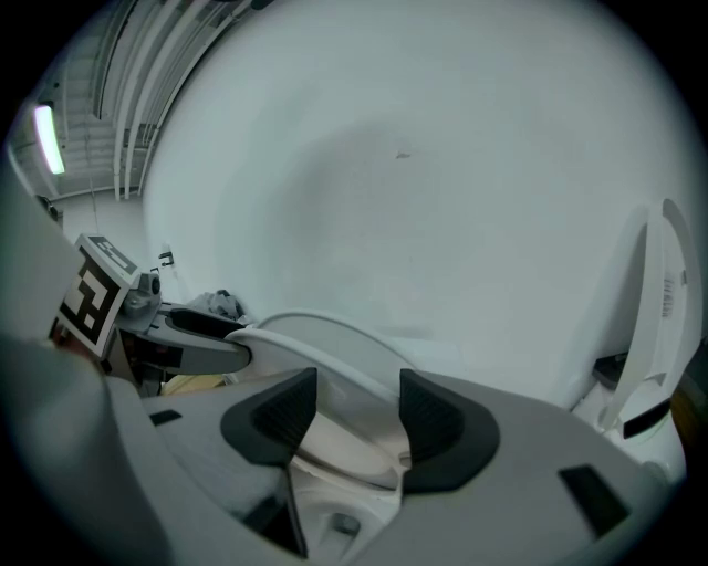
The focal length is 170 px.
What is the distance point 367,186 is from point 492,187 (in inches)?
9.50

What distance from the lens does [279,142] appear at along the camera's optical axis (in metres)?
0.345

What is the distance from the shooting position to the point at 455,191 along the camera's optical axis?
0.256 m

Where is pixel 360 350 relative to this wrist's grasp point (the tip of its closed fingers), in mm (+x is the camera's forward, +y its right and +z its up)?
(48, 10, -9)

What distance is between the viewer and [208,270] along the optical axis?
658mm

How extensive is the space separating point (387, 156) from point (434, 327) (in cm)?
37.2

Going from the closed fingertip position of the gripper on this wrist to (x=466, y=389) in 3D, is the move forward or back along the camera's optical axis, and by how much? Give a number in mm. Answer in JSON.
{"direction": "back", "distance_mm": 43}

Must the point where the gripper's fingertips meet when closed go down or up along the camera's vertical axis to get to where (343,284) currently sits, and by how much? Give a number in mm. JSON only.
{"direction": "up", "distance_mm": 58}

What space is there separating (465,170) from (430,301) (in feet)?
0.867

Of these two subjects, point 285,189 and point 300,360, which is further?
point 285,189

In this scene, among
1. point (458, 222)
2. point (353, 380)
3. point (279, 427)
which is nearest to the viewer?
point (279, 427)

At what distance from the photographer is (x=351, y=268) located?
1.235 feet

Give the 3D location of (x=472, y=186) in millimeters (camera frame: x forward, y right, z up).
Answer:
(240, 212, 184)

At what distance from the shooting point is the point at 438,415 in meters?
0.060

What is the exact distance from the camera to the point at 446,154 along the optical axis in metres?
0.239

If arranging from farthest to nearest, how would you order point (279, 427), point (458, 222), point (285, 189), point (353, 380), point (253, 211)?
point (253, 211) → point (285, 189) → point (458, 222) → point (353, 380) → point (279, 427)

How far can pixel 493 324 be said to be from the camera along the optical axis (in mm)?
293

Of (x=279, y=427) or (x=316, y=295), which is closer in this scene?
(x=279, y=427)

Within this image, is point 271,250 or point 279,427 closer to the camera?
point 279,427

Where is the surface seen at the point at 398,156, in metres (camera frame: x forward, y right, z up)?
(0.270, 0.082, 0.254)

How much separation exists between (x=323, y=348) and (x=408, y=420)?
0.364 ft

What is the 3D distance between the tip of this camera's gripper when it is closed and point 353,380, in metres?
0.022

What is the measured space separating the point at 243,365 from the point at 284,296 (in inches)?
14.50

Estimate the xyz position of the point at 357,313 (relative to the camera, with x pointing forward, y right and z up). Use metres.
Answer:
(0.404, 0.003, -0.065)

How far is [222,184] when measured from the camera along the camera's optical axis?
0.466 meters

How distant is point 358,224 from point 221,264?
625 millimetres

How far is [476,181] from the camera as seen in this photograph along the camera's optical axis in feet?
0.772
